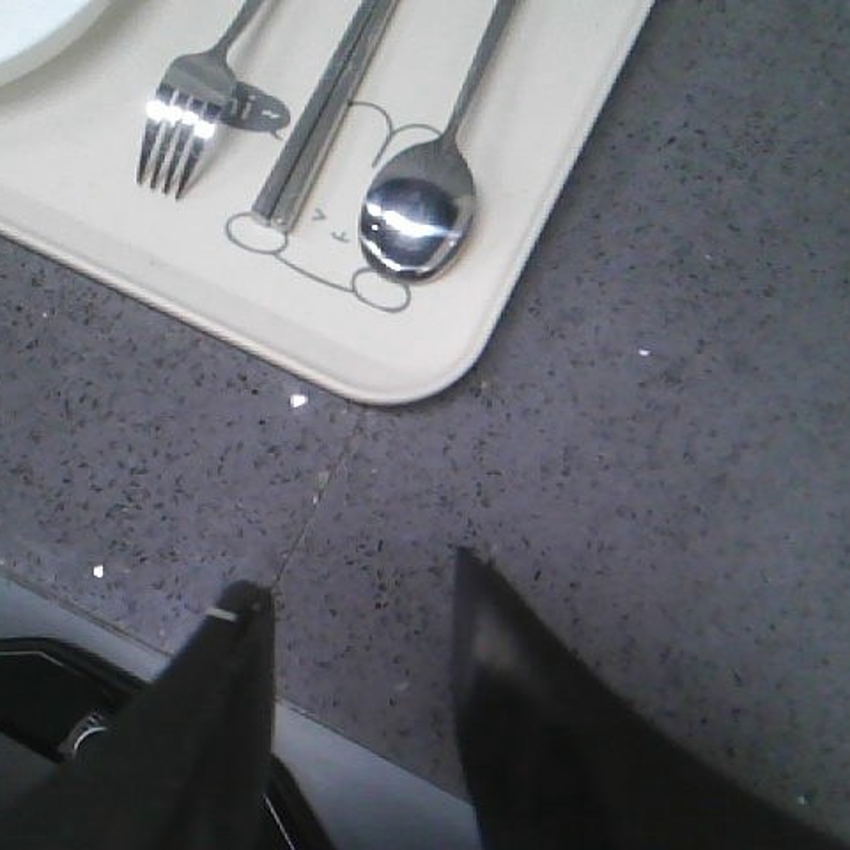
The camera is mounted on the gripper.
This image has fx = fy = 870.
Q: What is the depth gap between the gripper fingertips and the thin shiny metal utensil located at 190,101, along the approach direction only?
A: Roughly 214 mm.
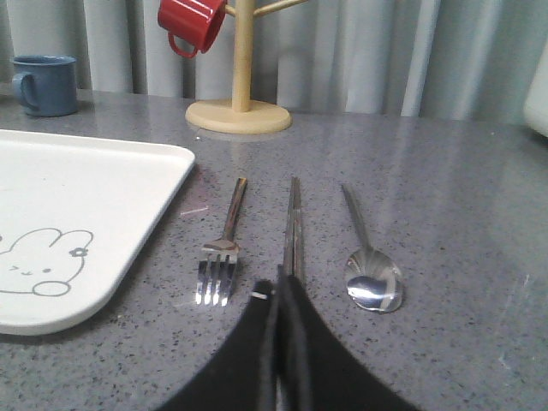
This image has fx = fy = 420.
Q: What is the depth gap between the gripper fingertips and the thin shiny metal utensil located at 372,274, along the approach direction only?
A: Roughly 136 mm.
